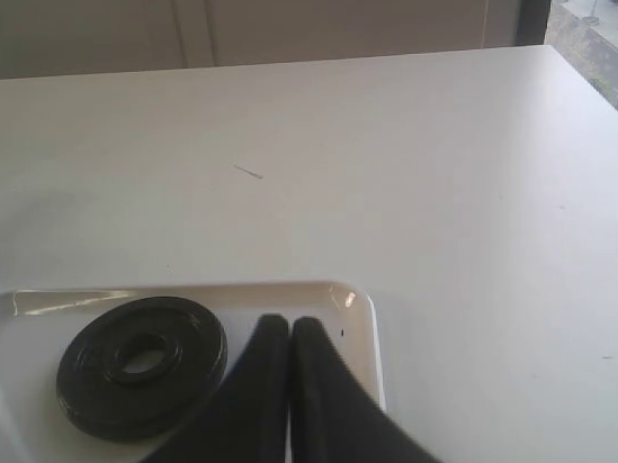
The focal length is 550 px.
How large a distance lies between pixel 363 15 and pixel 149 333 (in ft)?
2.027

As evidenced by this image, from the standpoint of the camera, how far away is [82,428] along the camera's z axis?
0.978 feet

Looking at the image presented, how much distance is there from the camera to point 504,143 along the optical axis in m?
0.499

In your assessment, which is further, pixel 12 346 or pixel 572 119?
pixel 572 119

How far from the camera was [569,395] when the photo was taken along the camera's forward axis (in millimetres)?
293

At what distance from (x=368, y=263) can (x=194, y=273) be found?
0.123 m

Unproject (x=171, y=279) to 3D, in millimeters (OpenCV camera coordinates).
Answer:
(-97, 34, 391)

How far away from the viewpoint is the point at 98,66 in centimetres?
83.5

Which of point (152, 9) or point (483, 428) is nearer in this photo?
point (483, 428)

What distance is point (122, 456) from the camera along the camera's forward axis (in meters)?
0.286

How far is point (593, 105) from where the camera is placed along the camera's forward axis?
1.768 ft

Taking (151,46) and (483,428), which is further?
(151,46)

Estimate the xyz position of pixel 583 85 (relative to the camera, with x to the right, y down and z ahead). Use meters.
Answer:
(0.280, -0.149, 0.574)

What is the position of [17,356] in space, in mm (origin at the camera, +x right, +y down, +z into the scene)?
(-180, 77, 345)

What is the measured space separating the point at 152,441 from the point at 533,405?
0.195 meters

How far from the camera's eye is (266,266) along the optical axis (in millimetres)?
393

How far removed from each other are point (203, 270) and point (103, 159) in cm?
22.2

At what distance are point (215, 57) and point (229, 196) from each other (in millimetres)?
438

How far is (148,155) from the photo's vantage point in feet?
1.781

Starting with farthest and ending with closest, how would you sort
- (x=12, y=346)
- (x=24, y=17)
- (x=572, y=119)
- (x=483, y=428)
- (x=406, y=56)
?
(x=24, y=17)
(x=406, y=56)
(x=572, y=119)
(x=12, y=346)
(x=483, y=428)

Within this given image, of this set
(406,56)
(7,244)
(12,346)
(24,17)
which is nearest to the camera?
(12,346)

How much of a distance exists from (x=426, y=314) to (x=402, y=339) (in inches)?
1.01

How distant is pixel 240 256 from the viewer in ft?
1.327
